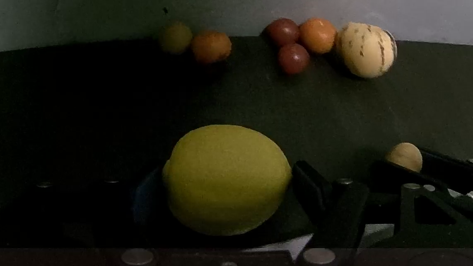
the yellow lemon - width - 54 millimetres
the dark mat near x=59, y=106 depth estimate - 203 millimetres
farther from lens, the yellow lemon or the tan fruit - the tan fruit
